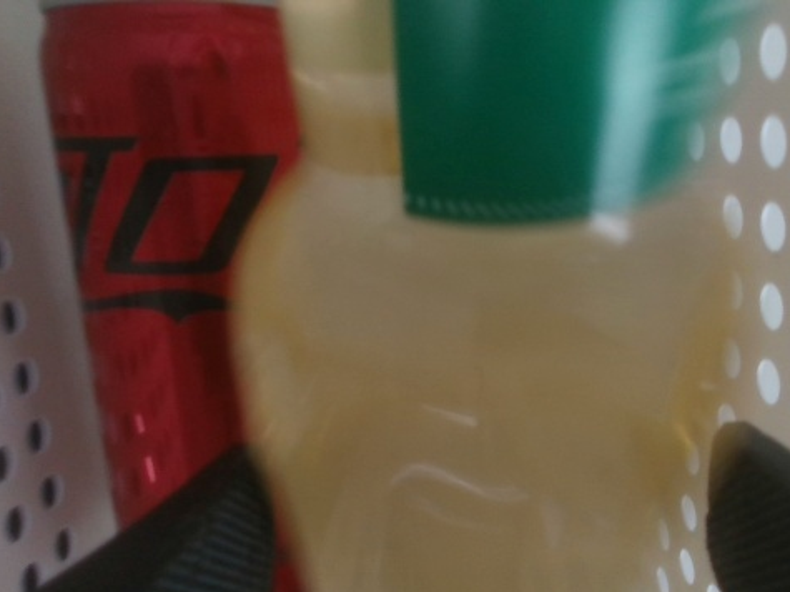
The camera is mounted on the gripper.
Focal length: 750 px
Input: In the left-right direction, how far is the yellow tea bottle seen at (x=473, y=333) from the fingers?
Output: 0.4 centimeters to the left.
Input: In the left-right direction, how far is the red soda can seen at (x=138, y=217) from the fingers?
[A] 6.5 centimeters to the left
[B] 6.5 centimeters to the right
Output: A
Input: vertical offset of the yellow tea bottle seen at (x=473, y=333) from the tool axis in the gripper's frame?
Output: 0.1 centimeters up.
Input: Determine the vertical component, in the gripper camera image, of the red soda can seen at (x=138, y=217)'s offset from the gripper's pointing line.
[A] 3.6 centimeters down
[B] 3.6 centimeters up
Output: B
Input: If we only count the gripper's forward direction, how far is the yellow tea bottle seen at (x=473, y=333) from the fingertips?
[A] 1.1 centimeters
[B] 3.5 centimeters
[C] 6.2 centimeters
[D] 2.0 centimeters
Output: C
